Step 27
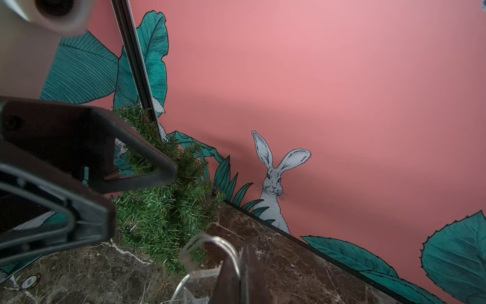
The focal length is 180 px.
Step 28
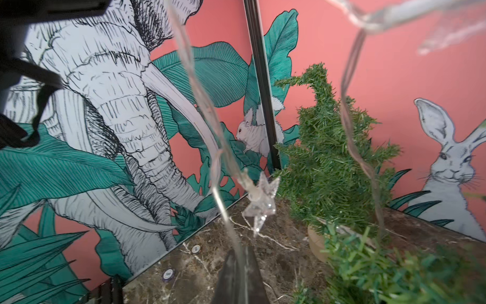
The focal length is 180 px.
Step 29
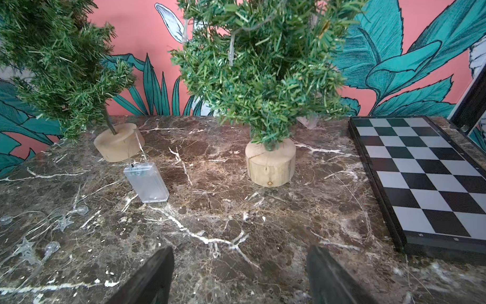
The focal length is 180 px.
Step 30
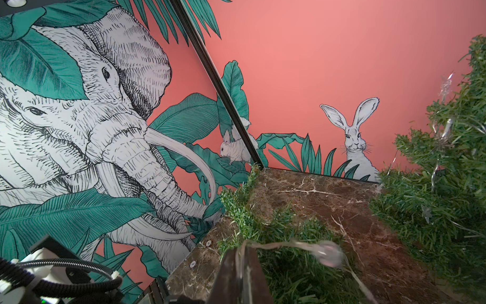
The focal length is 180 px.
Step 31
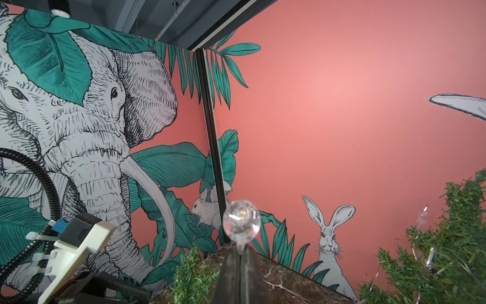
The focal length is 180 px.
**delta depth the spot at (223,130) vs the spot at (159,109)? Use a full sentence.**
The range offset of the spot at (223,130) beyond the spot at (159,109) is 6.2 in.

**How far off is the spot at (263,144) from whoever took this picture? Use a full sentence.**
The camera sees the spot at (263,144) at a depth of 29.4 in.

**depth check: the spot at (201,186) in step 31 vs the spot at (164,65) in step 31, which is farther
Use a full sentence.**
For the spot at (201,186) in step 31 versus the spot at (164,65) in step 31, the deeper object is the spot at (201,186) in step 31.

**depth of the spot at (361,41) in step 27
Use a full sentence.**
The image puts the spot at (361,41) in step 27 at a depth of 12.4 in.

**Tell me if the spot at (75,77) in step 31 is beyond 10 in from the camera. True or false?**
true

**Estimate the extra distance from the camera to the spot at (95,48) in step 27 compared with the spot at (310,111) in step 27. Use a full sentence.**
The camera's distance to the spot at (95,48) in step 27 is greater than its distance to the spot at (310,111) in step 27 by 4.3 in.

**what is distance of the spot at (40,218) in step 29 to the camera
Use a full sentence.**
The depth of the spot at (40,218) in step 29 is 13.3 in.

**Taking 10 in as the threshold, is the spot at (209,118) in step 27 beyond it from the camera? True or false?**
true

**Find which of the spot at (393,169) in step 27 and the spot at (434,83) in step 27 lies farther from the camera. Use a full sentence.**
When the spot at (393,169) in step 27 and the spot at (434,83) in step 27 are compared by camera distance, the farther is the spot at (393,169) in step 27.

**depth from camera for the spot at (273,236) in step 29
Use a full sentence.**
The estimated depth of the spot at (273,236) in step 29 from the camera is 10.3 in.

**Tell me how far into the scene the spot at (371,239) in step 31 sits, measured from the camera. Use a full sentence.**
Measured from the camera, the spot at (371,239) in step 31 is 21.0 in away.

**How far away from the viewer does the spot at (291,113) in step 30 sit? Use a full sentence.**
Judging by eye, the spot at (291,113) in step 30 is 28.9 in from the camera.

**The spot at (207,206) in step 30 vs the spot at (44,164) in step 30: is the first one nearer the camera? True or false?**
false

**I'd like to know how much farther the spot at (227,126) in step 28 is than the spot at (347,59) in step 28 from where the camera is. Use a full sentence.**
The depth of the spot at (227,126) in step 28 exceeds that of the spot at (347,59) in step 28 by 7.0 in.

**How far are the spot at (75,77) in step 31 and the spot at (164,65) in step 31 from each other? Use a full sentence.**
The spot at (164,65) in step 31 lies at a distance from the spot at (75,77) in step 31 of about 12.4 in.

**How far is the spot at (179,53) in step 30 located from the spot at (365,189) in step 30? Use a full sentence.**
The distance of the spot at (179,53) in step 30 from the spot at (365,189) in step 30 is about 35.1 in.

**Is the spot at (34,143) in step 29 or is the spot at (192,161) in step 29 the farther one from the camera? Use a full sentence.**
Of the spot at (34,143) in step 29 and the spot at (192,161) in step 29, the one sitting further away is the spot at (34,143) in step 29.

